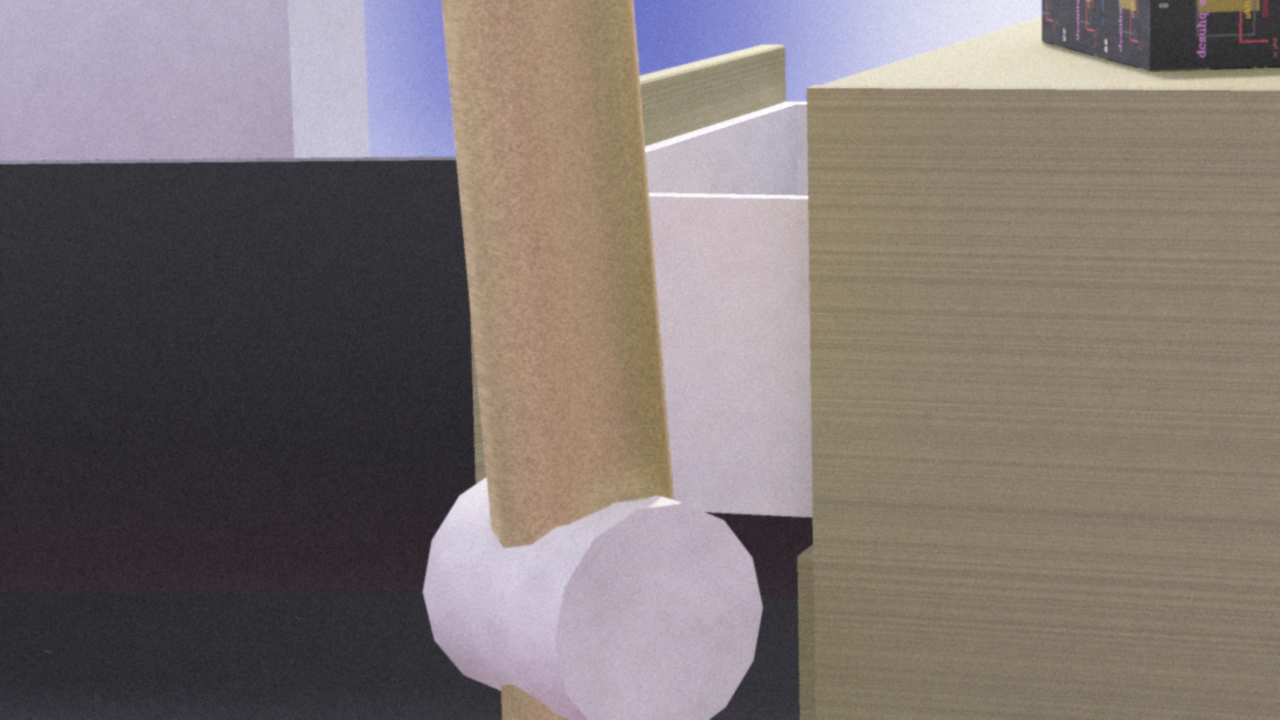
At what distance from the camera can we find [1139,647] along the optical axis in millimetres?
1186

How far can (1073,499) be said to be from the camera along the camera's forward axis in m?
1.19

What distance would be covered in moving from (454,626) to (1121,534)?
0.24 metres

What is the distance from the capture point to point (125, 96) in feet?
12.74

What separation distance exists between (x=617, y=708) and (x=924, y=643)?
0.15m

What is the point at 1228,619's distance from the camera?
1.17 m

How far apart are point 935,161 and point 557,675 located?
237mm

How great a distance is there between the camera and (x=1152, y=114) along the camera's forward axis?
115.3 centimetres

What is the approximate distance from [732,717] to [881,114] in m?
0.51

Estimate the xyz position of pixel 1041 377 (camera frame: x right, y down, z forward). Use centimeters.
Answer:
(14.5, 0.6, 118.1)

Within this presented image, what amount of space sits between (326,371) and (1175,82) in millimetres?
927

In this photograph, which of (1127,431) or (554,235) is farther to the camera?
(1127,431)

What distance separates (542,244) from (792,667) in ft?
2.14

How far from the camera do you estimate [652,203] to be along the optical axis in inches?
48.84

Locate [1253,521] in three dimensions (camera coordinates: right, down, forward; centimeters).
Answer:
(21.8, 5.7, 116.4)

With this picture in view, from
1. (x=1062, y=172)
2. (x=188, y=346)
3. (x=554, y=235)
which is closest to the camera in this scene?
(x=554, y=235)

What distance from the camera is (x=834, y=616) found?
1.22 m

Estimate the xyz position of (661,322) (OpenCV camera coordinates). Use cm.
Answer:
(0.8, -1.4, 124.7)

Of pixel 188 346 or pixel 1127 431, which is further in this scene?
pixel 188 346

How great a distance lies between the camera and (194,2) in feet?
12.64

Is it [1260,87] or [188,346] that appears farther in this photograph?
[188,346]

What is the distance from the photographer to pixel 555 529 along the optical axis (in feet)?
3.66

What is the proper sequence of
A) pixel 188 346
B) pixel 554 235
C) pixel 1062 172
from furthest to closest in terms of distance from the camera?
pixel 188 346
pixel 1062 172
pixel 554 235
